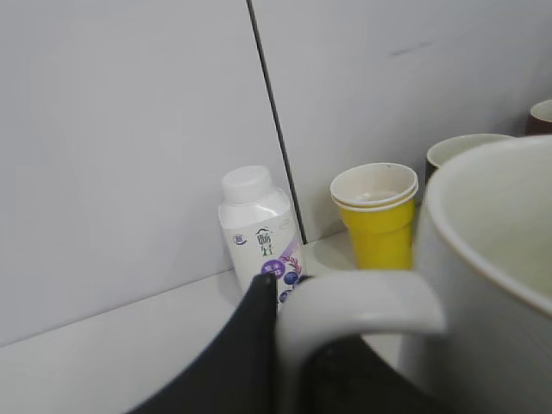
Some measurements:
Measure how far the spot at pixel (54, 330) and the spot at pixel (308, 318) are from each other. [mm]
399 mm
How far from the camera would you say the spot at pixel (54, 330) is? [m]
0.406 m
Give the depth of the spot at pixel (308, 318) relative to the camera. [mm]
89 mm
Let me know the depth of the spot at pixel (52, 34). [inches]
12.5 in
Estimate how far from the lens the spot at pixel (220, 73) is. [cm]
36.2 cm
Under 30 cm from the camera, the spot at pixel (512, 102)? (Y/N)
N
